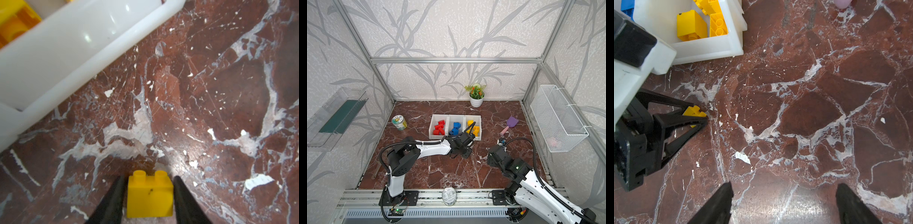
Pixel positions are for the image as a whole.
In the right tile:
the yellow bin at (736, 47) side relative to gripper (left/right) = left
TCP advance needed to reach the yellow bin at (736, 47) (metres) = 0.16
